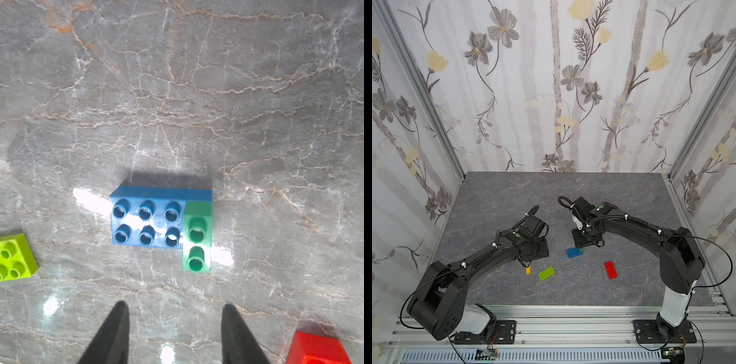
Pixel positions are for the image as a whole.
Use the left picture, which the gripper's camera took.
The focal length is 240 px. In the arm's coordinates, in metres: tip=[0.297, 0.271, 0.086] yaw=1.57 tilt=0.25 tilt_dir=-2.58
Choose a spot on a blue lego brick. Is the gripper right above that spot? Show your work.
Blue lego brick: pixel (146, 219)
Spot straight below the gripper: (183, 263)
Error right in the image ≈ -0.024 m
Error up in the image ≈ 0.014 m
Image right, in the arm's axes = (cos(yaw), sin(yaw)) = (cos(1.57), sin(1.57)) = (0.001, 1.000)
Image up, in the arm's axes = (-sin(yaw), cos(yaw)) = (-1.000, 0.001)
Move = error right × image right + error up × image up = -0.024 × (0.001, 1.000) + 0.014 × (-1.000, 0.001) = (-0.014, -0.024) m
New position = tip + move = (0.297, 0.271) + (-0.014, -0.024) = (0.283, 0.247) m
Distance to move = √((-0.014)² + (-0.024)²) = 0.028 m
Lined up (within 0.02 m)? 0.028 ≥ 0.02, so no
